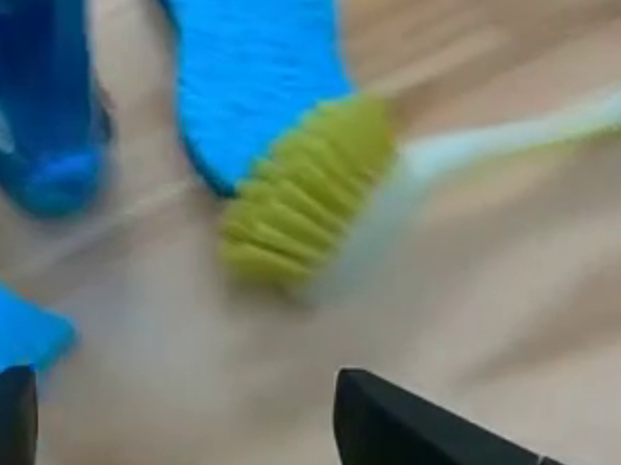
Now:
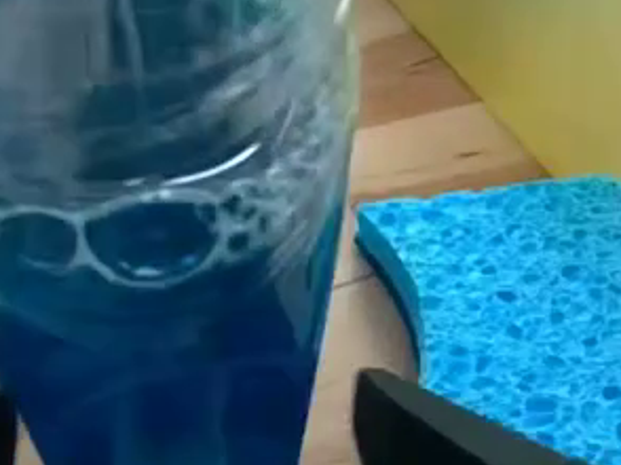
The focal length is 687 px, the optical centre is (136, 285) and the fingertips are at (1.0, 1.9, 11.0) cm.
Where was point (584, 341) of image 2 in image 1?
[267, 17]
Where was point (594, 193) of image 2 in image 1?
out of view
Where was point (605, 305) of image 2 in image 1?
out of view
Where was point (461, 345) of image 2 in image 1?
[199, 29]
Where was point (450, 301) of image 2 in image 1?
[193, 3]
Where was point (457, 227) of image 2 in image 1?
out of view
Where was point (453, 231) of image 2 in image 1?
out of view
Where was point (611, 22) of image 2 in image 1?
out of view
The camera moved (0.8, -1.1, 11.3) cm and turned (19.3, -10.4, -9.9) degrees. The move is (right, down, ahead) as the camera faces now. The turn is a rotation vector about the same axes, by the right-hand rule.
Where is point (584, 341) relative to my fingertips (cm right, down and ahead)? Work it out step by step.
Match in image 1: (267, 17)
Lens distortion: small
Corrected for the turn = (267, 17) rotated by (-19.3, 10.4, 9.9) degrees = (414, 289)
Parallax in x = 414 - 584 = -170 px
Pixels from centre = 414 - 136 = 278 px
Depth = (focal length * move right - pixels from centre * move ahead) / parallax = (687 * 0.8 - 278 * 11.3) / (-170) = (549.6 - 3141.4) / (-170) = -2591.8 / (-170) = 15.2 cm
Right of the camera = (x - centre x) * depth / focal length = (584 - 136) * 15.2 / 687 = 9.9 cm
Down from the camera = (y - centre y) * depth / focal length = (341 - 285) * 15.2 / 687 = 1.2 cm
From the fingertips = (right, down, depth) - fingertips = (9.9, 1.2, 15.2) - (1.0, 1.9, 11.0) = (8.9, -0.7, 4.2) cm
Would closing now pinch that exact spot? no
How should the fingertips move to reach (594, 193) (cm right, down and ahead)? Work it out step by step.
Match in image 1: out of view, so can't triangulate
Depth ~ 17.0 cm
Right of the camera ~ 11.5 cm
Down from the camera ~ -2.3 cm
From the fingertips = (right, down, depth) - fingertips = (11.5, -2.3, 17.0) - (1.0, 1.9, 11.0) = (10.5, -4.2, 6.0) cm
Would closing now pinch that exact spot? no
